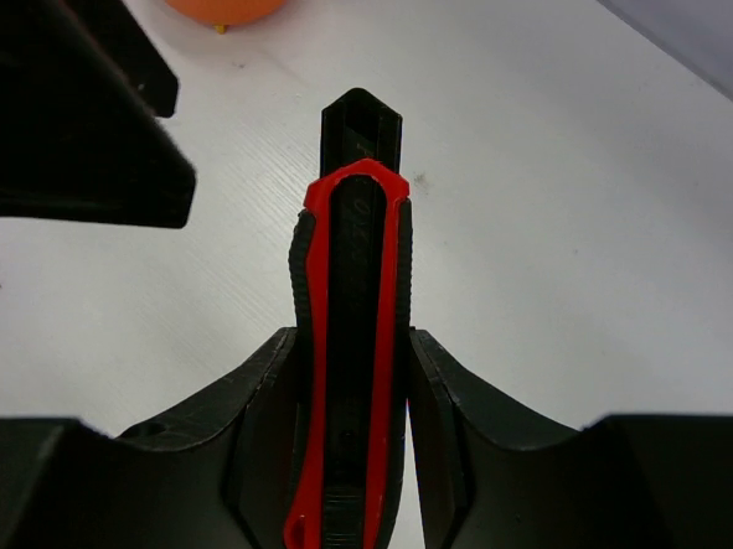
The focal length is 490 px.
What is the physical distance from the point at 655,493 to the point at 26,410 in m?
0.436

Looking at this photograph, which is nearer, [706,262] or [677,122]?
[706,262]

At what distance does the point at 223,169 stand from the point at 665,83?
0.405 m

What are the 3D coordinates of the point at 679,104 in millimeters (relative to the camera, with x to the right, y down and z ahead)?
(283, -154, 444)

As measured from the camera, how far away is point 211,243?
0.393 m

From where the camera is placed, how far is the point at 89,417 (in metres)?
0.360

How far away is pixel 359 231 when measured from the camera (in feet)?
0.413

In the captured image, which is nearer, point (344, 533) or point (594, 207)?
point (344, 533)

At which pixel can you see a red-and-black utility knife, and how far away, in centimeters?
(354,249), 12.7 centimeters

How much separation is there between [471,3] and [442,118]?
4.95 inches

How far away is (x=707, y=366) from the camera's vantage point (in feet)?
1.296

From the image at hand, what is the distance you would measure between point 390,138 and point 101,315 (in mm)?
341

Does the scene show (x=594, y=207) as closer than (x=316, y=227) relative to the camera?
No

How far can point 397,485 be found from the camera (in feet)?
0.488

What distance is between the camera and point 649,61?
1.485ft

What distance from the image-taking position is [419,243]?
403 mm

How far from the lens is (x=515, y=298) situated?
0.398m

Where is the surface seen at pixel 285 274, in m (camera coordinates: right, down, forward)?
(-0.065, 0.000, 0.391)
